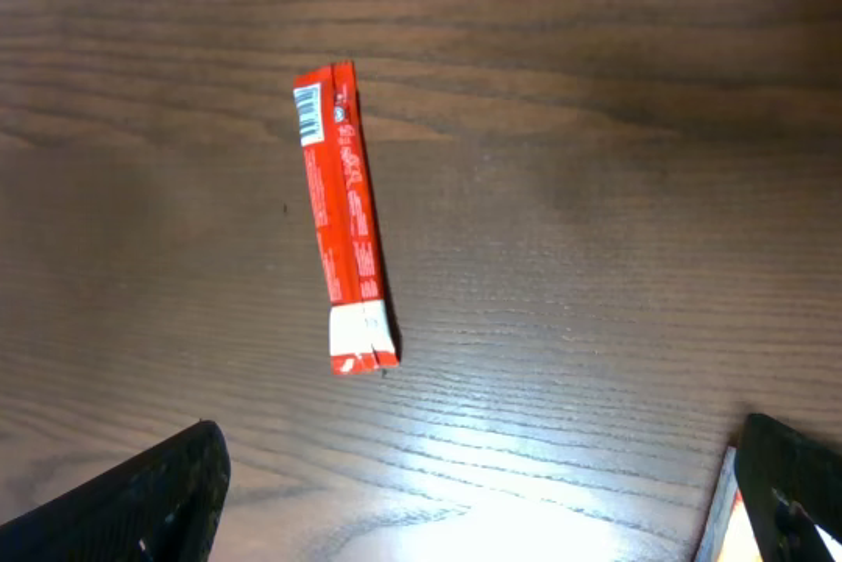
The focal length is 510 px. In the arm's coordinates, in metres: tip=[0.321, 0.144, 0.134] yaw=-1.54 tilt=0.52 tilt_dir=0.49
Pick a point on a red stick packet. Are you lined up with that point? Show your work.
Red stick packet: pixel (360, 344)
Spot straight below the gripper: (549, 364)
Offset right in the image ≈ -0.094 m
Offset up in the image ≈ 0.007 m
Image right, in the arm's axes = (cos(yaw), sin(yaw)) = (cos(-1.54), sin(-1.54)) = (0.031, -1.000)
Image up, in the arm's axes = (-sin(yaw), cos(yaw)) = (1.000, 0.031)
Move = offset right * image right + offset up * image up = -0.094 * (0.031, -1.000) + 0.007 * (1.000, 0.031) = (0.004, 0.094) m
Goal = tip + move = (0.321, 0.144) + (0.004, 0.094) = (0.325, 0.238) m
Distance to move = sqrt(0.004^2 + 0.094^2) = 0.094 m
Lined up (within 0.02 m)? 0.094 >= 0.02, so no
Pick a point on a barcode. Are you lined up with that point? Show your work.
Barcode: pixel (306, 94)
Spot straight below the gripper: (549, 364)
Offset right in the image ≈ -0.124 m
Offset up in the image ≈ 0.134 m
Image right, in the arm's axes = (cos(yaw), sin(yaw)) = (cos(-1.54), sin(-1.54)) = (0.031, -1.000)
Image up, in the arm's axes = (-sin(yaw), cos(yaw)) = (1.000, 0.031)
Move = offset right * image right + offset up * image up = -0.124 * (0.031, -1.000) + 0.134 * (1.000, 0.031) = (0.130, 0.128) m
Goal = tip + move = (0.321, 0.144) + (0.130, 0.128) = (0.451, 0.272) m
Distance to move = sqrt(0.130^2 + 0.128^2) = 0.182 m
Lined up (within 0.02 m)? 0.182 >= 0.02, so no
